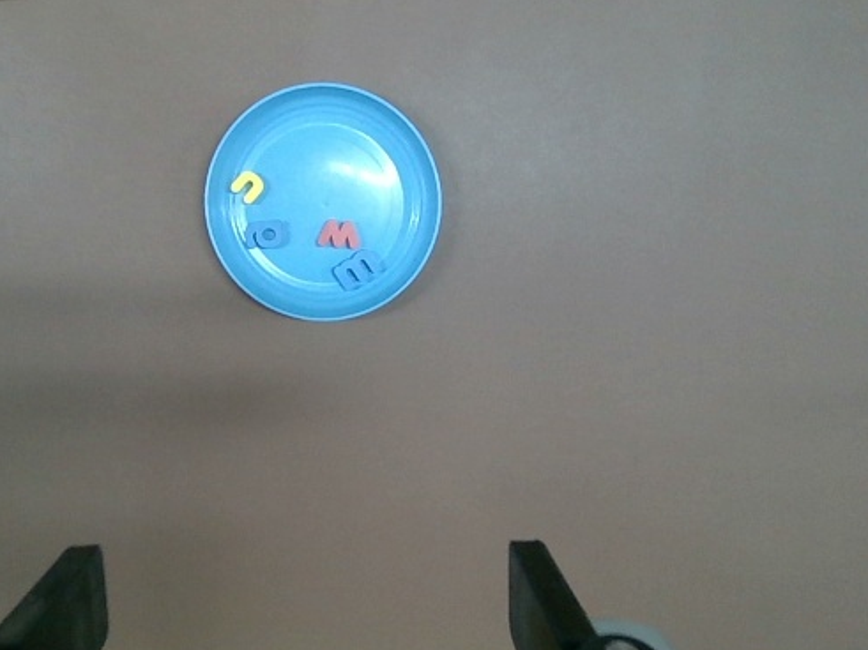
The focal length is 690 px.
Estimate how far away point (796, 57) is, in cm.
57.3
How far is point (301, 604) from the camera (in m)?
0.65
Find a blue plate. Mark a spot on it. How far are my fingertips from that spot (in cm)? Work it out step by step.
Where the fingertips would meet: pixel (308, 552), depth ~ 16.4 cm
Blue plate: pixel (324, 184), depth ~ 58.9 cm
Ahead = object depth - fingertip depth = 58.9 - 16.4 = 42.5 cm
Right of the fingertips ~ -1.4 cm
Down from the fingertips ~ -16.2 cm
Straight-line distance = sqrt(ahead**2 + right**2 + down**2) = sqrt(42.5**2 + (-1.4)**2 + (-16.2)**2) = 45.5 cm
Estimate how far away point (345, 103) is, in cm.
57.1
